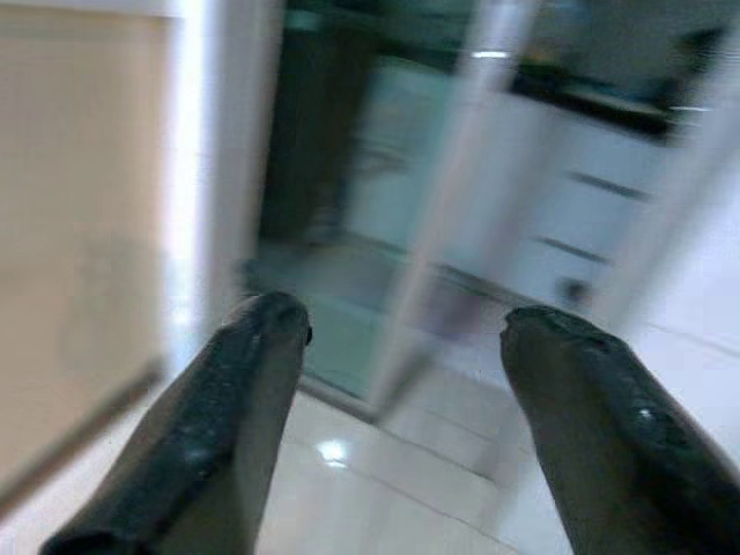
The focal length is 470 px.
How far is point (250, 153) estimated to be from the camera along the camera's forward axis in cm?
92.7

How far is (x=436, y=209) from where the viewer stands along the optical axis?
87.7 centimetres

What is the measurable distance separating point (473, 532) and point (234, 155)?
84.1 cm

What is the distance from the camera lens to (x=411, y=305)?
3.187 feet

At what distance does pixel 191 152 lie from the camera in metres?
0.78

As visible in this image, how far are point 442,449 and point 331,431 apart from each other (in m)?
0.25

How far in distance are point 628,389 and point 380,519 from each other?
0.91m

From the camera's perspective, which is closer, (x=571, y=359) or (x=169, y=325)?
(x=571, y=359)

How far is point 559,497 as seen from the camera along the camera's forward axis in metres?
0.08

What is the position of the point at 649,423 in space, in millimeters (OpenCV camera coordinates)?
(37, 20, 62)

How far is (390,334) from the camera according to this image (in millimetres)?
1005

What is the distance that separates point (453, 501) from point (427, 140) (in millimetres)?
714

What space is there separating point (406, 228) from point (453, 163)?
8.85 inches

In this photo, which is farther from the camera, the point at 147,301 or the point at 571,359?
the point at 147,301

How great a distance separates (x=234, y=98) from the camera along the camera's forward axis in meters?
0.84

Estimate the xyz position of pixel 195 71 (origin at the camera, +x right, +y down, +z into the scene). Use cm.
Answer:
(-27.6, -31.9, 73.8)

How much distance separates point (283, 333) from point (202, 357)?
0.044 ft

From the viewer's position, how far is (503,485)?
3.230ft

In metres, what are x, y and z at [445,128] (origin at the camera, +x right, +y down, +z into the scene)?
(0.142, -0.270, 0.879)

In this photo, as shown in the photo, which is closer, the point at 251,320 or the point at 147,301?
the point at 251,320

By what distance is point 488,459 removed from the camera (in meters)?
1.06
